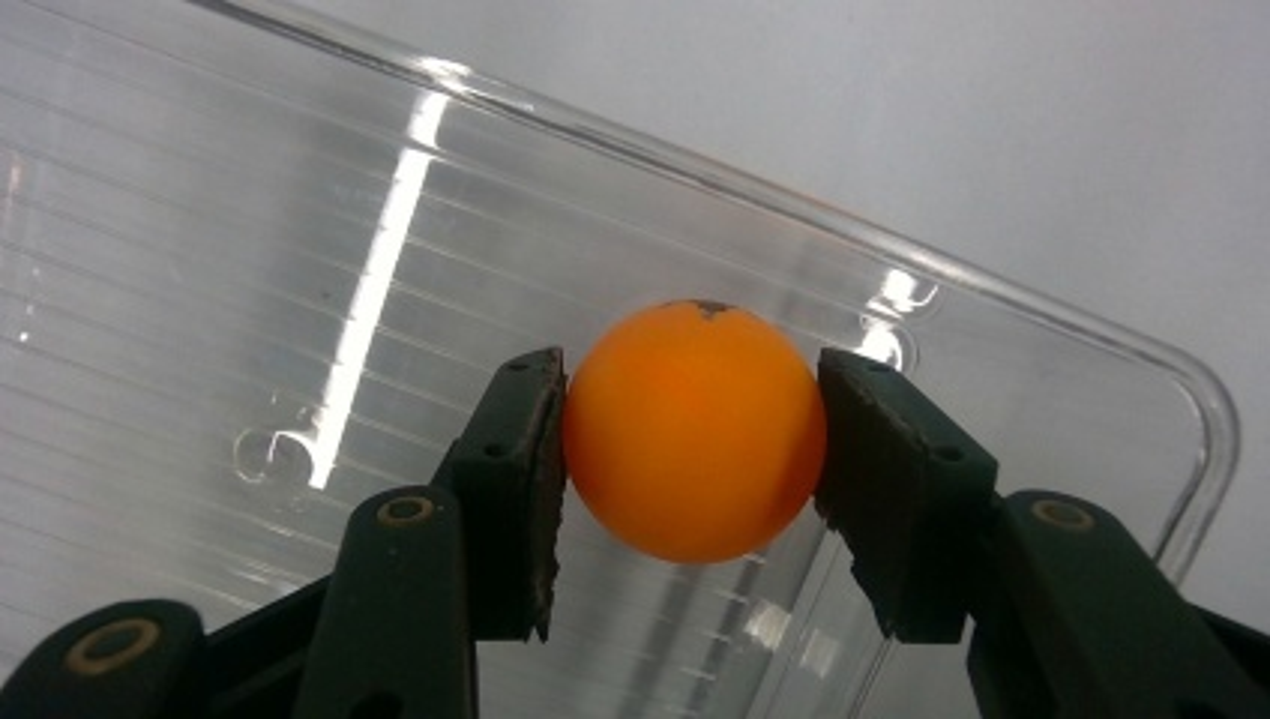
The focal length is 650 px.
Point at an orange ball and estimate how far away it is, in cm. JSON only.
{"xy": [693, 411], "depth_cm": 7.6}
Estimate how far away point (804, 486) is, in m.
0.083
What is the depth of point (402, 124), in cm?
14.3
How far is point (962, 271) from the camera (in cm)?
14.8
